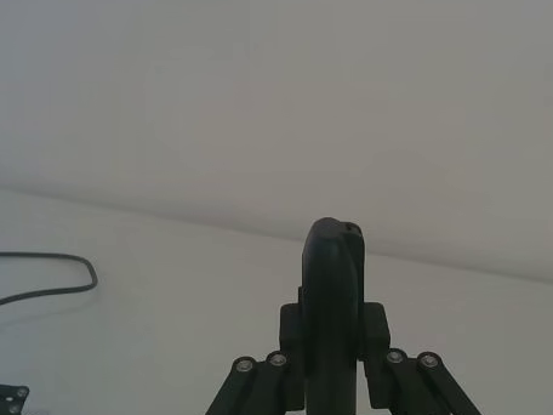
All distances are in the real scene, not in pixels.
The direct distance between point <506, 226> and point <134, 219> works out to 42.3 cm.
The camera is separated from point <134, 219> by 58.6 cm.
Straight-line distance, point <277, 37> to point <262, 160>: 13.4 cm.
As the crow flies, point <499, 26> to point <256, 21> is 22.7 cm.
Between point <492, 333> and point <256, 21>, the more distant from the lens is point <256, 21>.
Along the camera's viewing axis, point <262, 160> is 53.9 cm out.
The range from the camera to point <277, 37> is 47.5 cm.
